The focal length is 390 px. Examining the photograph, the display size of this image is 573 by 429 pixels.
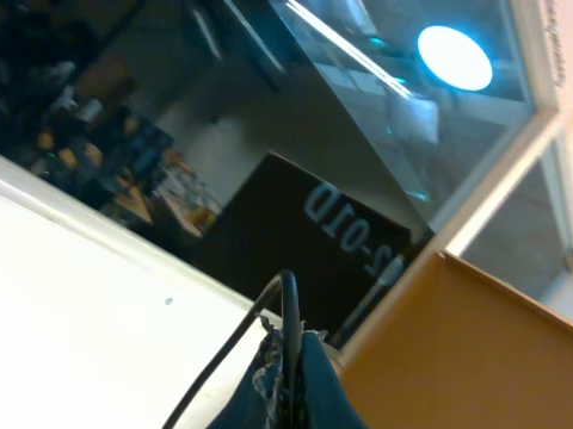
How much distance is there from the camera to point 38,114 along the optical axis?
540 mm

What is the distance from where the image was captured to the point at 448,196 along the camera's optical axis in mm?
1089

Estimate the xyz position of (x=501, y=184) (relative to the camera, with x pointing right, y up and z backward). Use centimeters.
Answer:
(64.8, 9.2, -113.9)

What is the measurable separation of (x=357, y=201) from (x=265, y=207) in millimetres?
245

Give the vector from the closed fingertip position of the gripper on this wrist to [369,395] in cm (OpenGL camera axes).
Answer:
(21.4, -43.6, -90.1)

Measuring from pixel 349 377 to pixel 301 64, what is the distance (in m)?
0.81

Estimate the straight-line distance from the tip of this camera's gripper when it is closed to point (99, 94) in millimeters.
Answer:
585

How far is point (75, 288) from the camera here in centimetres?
59.5

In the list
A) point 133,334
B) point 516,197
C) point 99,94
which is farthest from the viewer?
point 516,197

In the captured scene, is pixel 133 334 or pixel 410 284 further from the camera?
pixel 410 284

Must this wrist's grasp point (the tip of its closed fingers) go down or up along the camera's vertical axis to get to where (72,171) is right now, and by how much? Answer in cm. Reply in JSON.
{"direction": "up", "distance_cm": 9.9}

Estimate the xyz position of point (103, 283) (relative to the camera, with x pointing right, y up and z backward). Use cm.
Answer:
(-28.6, -10.7, -61.3)

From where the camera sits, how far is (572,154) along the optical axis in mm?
1257

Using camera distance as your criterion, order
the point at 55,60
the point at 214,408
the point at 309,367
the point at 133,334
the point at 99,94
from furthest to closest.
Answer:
the point at 214,408 → the point at 133,334 → the point at 99,94 → the point at 55,60 → the point at 309,367

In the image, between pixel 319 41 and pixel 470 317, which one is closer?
pixel 319 41

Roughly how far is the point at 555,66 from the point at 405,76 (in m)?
0.51

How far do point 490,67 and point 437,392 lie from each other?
32.79 inches

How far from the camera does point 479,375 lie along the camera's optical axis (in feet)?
2.90

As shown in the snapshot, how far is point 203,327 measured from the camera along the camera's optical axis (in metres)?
0.75

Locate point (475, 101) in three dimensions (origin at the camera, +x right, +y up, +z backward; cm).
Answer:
(50.2, 29.9, -100.7)

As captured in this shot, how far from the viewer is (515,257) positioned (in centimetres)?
154.3

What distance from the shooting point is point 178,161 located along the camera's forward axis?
66.1cm

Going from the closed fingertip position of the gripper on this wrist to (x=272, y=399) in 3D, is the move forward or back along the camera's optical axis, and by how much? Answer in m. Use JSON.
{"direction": "back", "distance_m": 0.032}

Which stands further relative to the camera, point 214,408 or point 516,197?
point 516,197

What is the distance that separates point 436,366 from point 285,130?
27.10 inches

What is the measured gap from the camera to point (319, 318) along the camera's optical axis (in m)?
0.99

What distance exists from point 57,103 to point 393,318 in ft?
3.05
